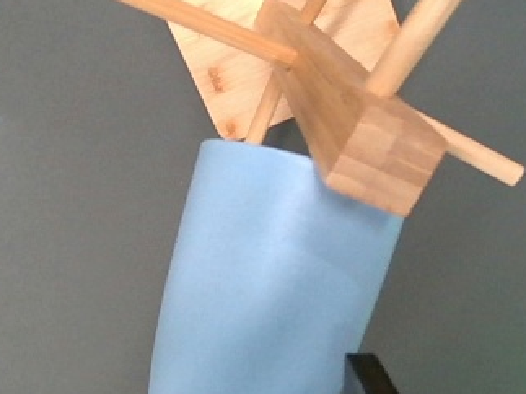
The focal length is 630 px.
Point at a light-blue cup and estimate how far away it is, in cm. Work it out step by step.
Pixel: (279, 264)
Opposite edges: (165, 295), (356, 348)
Span in the image = √((356 - 165)² + (348 - 295)²) = 198 px
True span ≈ 6.6 cm
Distance = focal length × true span / span in the image = 630 × 6.6 / 198 = 21.0 cm
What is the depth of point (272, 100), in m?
0.460
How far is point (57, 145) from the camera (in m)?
0.528
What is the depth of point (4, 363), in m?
0.604
